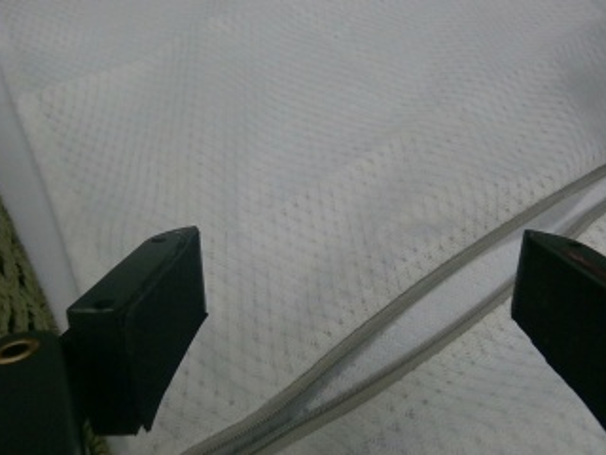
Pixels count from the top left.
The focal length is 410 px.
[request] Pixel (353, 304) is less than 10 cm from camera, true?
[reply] no
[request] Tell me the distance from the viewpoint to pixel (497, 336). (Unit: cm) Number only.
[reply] 16.4
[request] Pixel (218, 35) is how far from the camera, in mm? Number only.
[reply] 281
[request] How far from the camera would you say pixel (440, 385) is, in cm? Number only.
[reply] 15.5
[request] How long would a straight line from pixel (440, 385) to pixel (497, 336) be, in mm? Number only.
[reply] 33
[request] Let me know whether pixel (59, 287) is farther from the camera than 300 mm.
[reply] no
